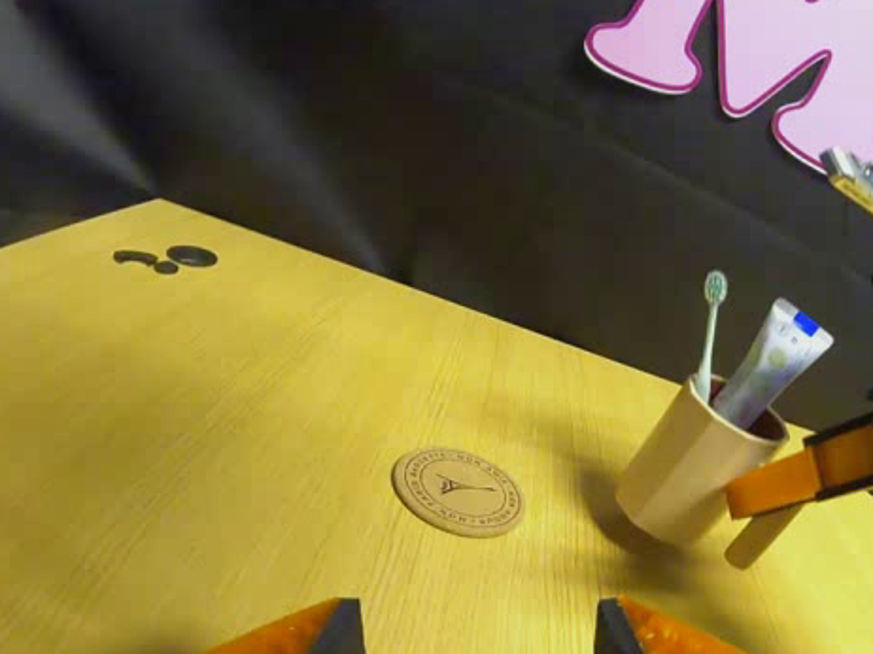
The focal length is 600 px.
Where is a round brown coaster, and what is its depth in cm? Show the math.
Location: (456, 490)
Opposite edges: (397, 462), (516, 521)
Apparent size = sqrt((516 - 397)**2 + (521 - 462)**2) = 133 px
Actual size ~ 8.7 cm
Depth = focal length * actual size / apparent size = 600 * 8.7 / 133 = 39.2 cm
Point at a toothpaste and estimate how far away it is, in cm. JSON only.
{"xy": [790, 339], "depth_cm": 33.4}
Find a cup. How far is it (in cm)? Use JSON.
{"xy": [698, 452], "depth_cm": 34.2}
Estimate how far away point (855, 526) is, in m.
0.513
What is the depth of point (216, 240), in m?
0.606
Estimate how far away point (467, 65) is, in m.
0.530
